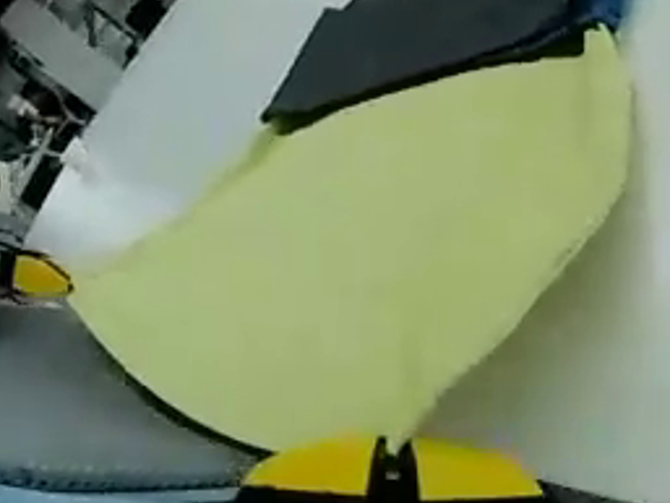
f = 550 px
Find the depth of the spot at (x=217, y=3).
1121 millimeters
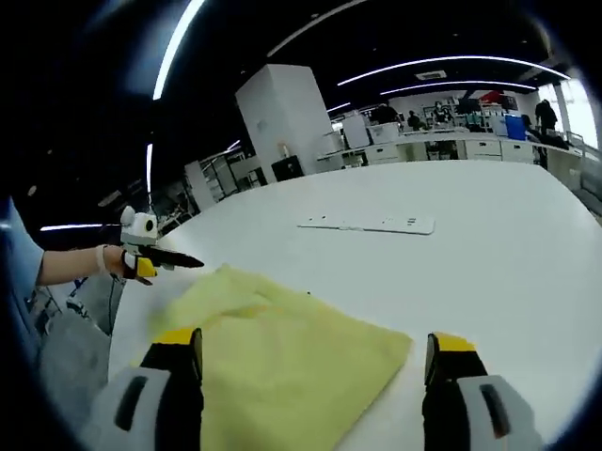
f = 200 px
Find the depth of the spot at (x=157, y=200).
4523 millimeters
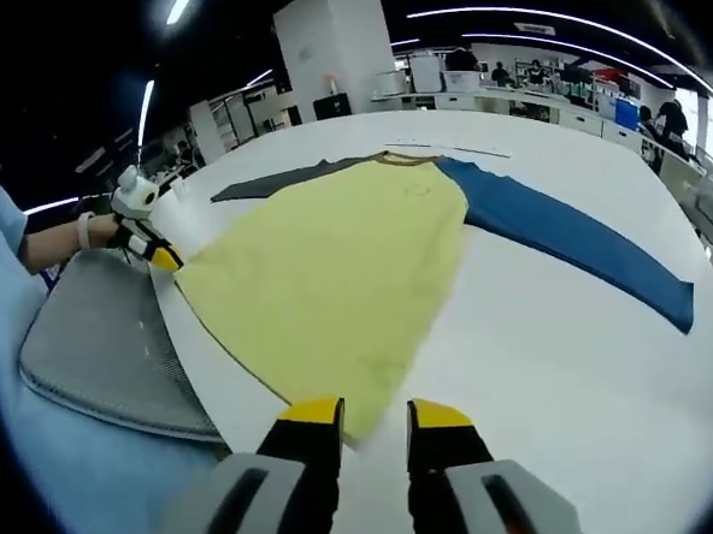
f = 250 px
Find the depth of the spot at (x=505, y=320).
156 millimeters
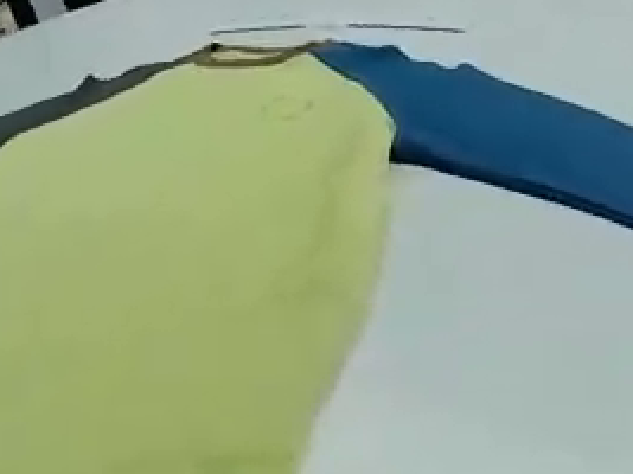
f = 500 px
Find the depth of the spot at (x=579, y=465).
122 millimeters
